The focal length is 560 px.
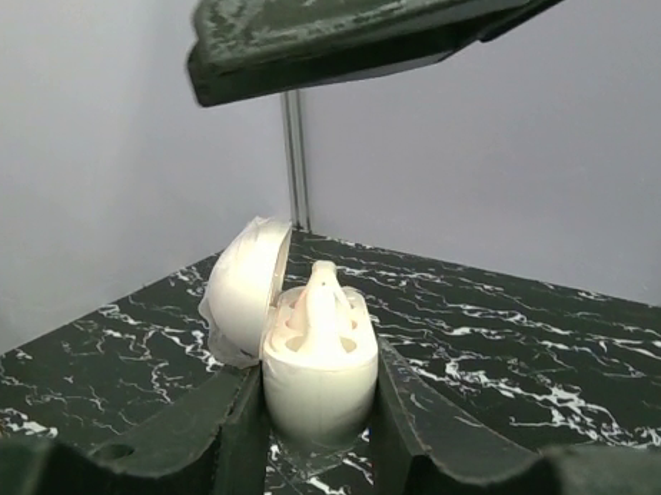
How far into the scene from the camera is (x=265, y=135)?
1016 mm

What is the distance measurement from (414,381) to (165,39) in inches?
32.10

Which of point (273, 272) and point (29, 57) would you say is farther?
point (29, 57)

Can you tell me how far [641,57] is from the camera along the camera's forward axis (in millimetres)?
688

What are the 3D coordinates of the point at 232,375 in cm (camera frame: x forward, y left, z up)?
(11.3, 2.0, -2.6)

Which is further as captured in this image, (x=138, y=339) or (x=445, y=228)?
(x=445, y=228)

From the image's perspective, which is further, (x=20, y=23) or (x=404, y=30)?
(x=20, y=23)

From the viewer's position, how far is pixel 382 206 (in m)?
0.99

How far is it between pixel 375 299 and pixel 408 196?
250 mm

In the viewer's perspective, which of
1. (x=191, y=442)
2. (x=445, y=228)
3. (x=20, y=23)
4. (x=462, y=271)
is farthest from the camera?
(x=445, y=228)

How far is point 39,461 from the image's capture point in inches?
1.44

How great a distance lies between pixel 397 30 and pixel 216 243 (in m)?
0.88

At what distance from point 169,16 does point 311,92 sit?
28.0 centimetres

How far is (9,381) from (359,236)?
0.59 meters

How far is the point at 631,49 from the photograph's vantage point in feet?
2.27

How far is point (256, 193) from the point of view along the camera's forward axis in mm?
1029

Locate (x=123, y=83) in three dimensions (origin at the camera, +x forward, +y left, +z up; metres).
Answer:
(0.775, 0.284, 0.225)

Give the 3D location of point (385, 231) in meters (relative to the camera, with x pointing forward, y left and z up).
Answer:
(1.005, -0.098, 0.028)

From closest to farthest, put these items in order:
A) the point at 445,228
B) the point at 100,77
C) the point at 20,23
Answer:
the point at 20,23 < the point at 100,77 < the point at 445,228

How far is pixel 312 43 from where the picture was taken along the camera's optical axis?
0.12 metres

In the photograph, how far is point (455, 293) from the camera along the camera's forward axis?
0.77 metres

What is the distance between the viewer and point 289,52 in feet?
0.39
